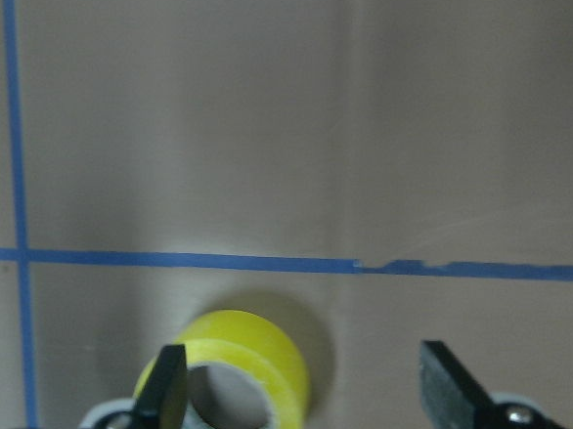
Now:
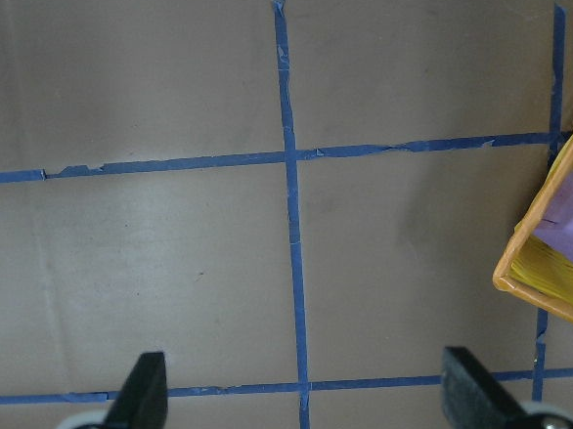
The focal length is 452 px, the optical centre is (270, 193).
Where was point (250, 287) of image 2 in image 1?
out of view
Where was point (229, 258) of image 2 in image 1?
out of view
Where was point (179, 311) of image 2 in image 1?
out of view
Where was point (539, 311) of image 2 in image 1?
out of view
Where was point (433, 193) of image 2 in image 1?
out of view
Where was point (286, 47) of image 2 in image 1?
out of view
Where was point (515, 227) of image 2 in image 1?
out of view
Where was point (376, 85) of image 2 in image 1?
out of view
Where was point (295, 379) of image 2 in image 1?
out of view
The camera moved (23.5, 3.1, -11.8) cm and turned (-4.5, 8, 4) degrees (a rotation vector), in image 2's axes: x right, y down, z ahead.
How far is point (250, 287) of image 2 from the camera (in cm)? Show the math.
In image 1: out of view, so can't triangulate
Depth by eye ~ 44.2 cm
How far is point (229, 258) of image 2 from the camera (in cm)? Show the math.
In image 1: out of view, so can't triangulate
Depth by eye ~ 43.6 cm
